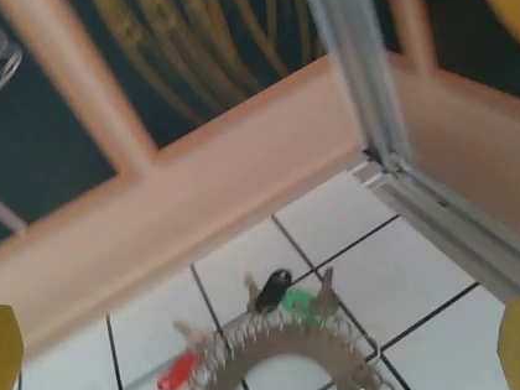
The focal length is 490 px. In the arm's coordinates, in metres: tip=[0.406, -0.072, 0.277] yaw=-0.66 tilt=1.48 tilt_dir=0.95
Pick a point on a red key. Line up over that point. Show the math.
Red key: pixel (176, 372)
Where the gripper would land: below the image
Gap right in the image: about -0.179 m
Gap up in the image: about 0.186 m
Image right, in the arm's axes = (cos(yaw), sin(yaw)) = (cos(-0.66), sin(-0.66)) = (0.790, -0.613)
Image up, in the arm's axes = (-sin(yaw), cos(yaw)) = (0.613, 0.790)
Move = gap right * image right + gap up * image up = -0.179 * (0.790, -0.613) + 0.186 * (0.613, 0.790) = (-0.027, 0.257) m
Target = tip + move = (0.406, -0.072) + (-0.027, 0.257) = (0.379, 0.185) m
Length of the move = sqrt((-0.027)^2 + 0.257^2) = 0.258 m
Lined up before the move (within 0.02 m)? 0.258 >= 0.02, so no
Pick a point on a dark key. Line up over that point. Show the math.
Dark key: pixel (273, 284)
Where the gripper would land: below the image
Gap right in the image: about -0.089 m
Gap up in the image: about 0.251 m
Image right, in the arm's axes = (cos(yaw), sin(yaw)) = (cos(-0.66), sin(-0.66)) = (0.790, -0.613)
Image up, in the arm's axes = (-sin(yaw), cos(yaw)) = (0.613, 0.790)
Move = gap right * image right + gap up * image up = -0.089 * (0.790, -0.613) + 0.251 * (0.613, 0.790) = (0.084, 0.253) m
Target = tip + move = (0.406, -0.072) + (0.084, 0.253) = (0.490, 0.181) m
Length of the move = sqrt(0.084^2 + 0.253^2) = 0.267 m
Lined up before the move (within 0.02 m)? 0.267 >= 0.02, so no
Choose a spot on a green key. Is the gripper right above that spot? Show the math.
Green key: pixel (297, 302)
Where the gripper would land: below the image
Gap right in the image: about -0.069 m
Gap up in the image: about 0.225 m
Image right, in the arm's axes = (cos(yaw), sin(yaw)) = (cos(-0.66), sin(-0.66)) = (0.790, -0.613)
Image up, in the arm's axes = (-sin(yaw), cos(yaw)) = (0.613, 0.790)
Move = gap right * image right + gap up * image up = -0.069 * (0.790, -0.613) + 0.225 * (0.613, 0.790) = (0.083, 0.220) m
Target = tip + move = (0.406, -0.072) + (0.083, 0.220) = (0.489, 0.148) m
Length of the move = sqrt(0.083^2 + 0.220^2) = 0.235 m
Lined up (within 0.02 m)? 0.235 >= 0.02, so no
